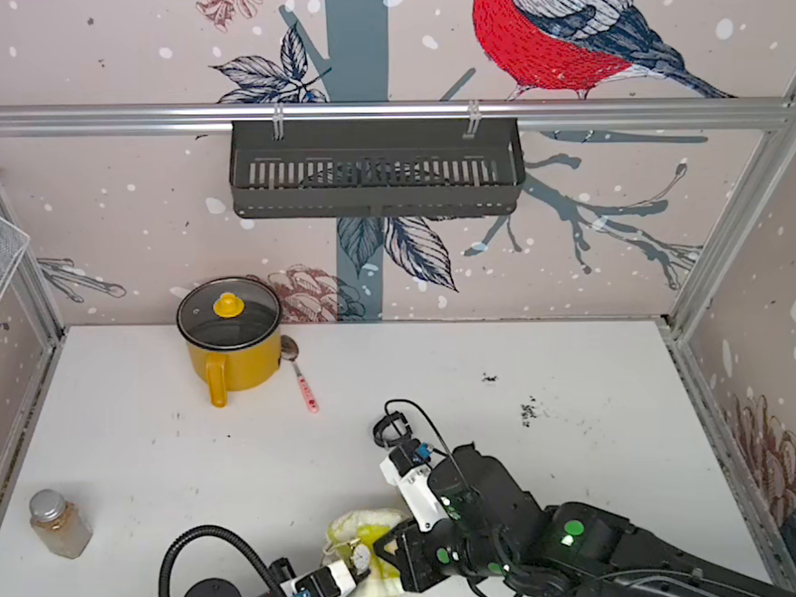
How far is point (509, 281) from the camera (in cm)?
120.6
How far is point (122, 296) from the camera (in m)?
1.228
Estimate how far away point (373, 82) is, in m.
0.939
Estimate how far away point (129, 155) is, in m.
1.012
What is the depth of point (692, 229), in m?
1.115
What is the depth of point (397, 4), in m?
0.863
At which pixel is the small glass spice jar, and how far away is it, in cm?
(59, 522), 88.1 cm
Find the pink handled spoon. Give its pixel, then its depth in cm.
(290, 347), 118.5 cm
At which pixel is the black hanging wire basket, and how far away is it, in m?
(471, 166), 0.953 m
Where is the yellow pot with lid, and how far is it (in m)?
(231, 338), 1.050 m
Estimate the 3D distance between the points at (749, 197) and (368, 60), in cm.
63.4
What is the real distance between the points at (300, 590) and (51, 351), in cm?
85.5
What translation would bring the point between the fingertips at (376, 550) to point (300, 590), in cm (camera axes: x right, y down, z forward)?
-8.1, 0.2, -13.8
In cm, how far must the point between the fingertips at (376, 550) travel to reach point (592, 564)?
28.6
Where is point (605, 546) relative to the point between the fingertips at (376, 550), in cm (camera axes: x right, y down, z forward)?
17.0, -6.2, -22.8
